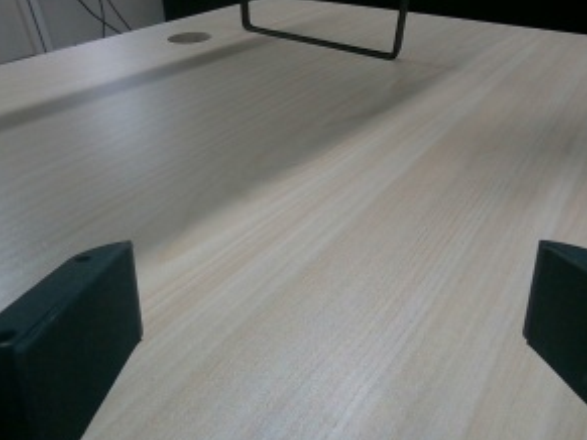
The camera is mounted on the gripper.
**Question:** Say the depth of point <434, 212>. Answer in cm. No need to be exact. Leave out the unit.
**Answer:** 26

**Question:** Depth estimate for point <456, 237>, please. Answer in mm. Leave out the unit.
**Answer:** 246

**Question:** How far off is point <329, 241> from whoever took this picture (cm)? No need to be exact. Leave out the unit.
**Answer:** 24

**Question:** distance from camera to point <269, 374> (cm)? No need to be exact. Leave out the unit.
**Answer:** 18

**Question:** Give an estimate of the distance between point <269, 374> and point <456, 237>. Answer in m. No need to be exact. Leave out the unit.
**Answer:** 0.13

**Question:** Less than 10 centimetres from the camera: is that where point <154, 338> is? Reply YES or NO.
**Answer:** NO

